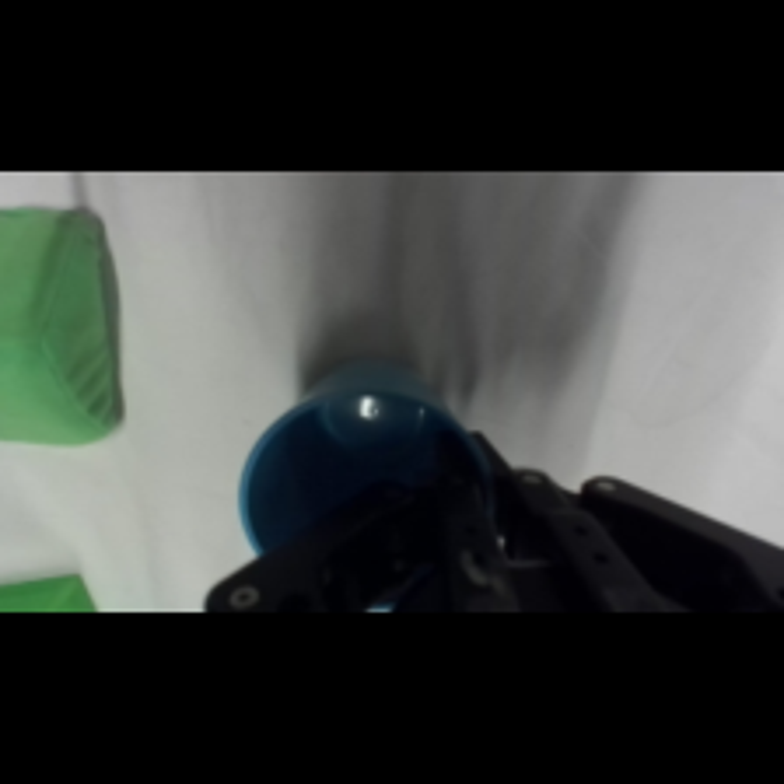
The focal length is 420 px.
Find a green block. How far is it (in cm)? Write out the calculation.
Location: (57, 351)
Opposite edges: (59, 215), (59, 442)
Apparent span = 442 - 215 = 227 px
Physical span ≈ 9.1 cm
Depth = focal length * physical span / apparent span = 420 * 9.1 / 227 = 16.8 cm
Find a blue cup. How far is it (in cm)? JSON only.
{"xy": [365, 425], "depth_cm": 19.8}
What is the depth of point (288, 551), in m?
0.09
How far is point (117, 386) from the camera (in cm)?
19.4
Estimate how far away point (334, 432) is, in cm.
19.7
